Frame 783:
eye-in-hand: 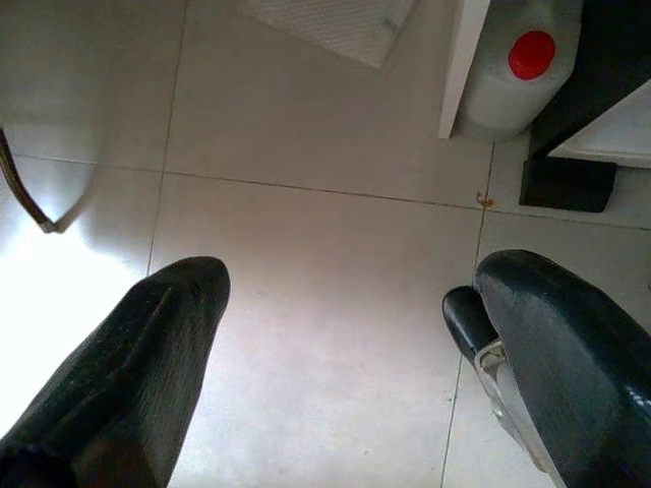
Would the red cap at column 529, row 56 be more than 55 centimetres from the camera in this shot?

no

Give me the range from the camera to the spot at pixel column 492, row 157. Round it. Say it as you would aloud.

sixty-one centimetres

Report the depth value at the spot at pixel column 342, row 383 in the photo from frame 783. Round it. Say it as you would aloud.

sixty-four centimetres

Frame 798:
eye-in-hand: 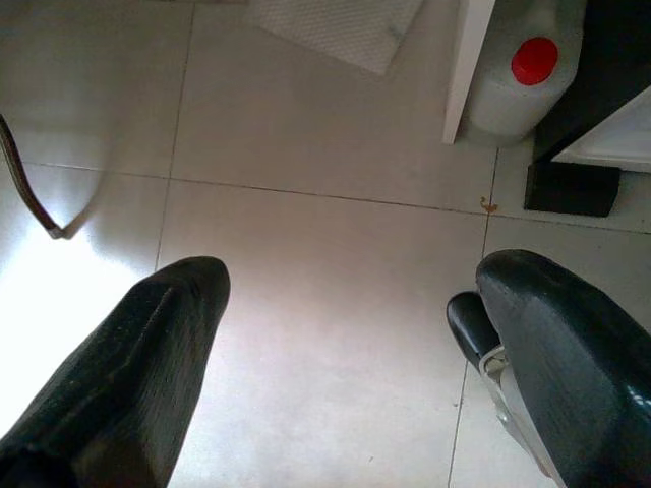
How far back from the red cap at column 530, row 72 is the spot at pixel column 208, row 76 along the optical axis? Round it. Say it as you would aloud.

twenty-seven centimetres

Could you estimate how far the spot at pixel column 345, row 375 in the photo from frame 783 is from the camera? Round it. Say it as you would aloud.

sixty-four centimetres

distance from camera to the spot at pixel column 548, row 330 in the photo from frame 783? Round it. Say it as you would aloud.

seven centimetres

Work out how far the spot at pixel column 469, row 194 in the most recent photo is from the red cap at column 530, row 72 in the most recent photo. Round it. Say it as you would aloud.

twenty-three centimetres

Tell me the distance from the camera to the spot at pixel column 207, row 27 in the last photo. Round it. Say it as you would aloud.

sixty-nine centimetres

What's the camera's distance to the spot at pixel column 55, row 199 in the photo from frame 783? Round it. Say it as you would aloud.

seventy-two centimetres

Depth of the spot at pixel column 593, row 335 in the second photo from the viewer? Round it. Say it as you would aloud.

six centimetres

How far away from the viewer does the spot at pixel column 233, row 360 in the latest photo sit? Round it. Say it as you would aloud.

sixty-seven centimetres

